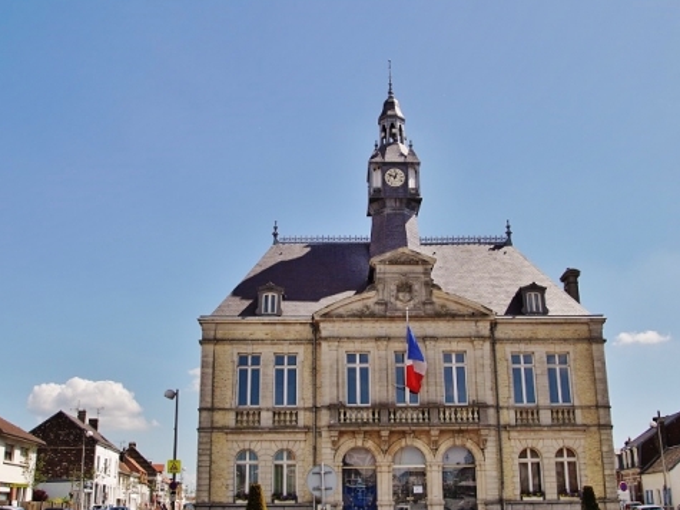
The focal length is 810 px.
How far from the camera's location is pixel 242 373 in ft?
116

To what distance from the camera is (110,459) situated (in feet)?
257

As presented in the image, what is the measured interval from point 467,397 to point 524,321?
168 inches

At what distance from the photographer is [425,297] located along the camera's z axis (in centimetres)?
3599

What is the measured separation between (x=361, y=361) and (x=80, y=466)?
138 feet

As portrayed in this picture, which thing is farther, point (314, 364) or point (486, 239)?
point (486, 239)

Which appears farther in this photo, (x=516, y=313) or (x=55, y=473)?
(x=55, y=473)

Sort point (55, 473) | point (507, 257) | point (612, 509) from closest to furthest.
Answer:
point (612, 509)
point (507, 257)
point (55, 473)

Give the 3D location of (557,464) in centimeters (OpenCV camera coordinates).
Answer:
(923, 889, 3484)

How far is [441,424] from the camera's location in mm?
34171

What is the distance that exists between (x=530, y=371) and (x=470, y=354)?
9.19 ft

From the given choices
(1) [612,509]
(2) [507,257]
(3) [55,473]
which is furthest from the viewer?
(3) [55,473]

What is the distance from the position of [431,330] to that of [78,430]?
45.5m

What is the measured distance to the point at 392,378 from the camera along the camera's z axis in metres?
35.0

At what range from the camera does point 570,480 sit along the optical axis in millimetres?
34704

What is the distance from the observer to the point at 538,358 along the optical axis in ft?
118

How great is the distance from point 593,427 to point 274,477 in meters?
13.8

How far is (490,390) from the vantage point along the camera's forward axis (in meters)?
35.1

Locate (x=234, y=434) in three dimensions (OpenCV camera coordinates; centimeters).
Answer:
(-448, 760, 3459)

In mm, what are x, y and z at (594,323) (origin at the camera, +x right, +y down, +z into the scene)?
(11287, 3016, 36183)

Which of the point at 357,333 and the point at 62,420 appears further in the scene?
the point at 62,420

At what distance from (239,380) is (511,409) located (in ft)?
38.6

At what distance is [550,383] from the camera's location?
35786 millimetres
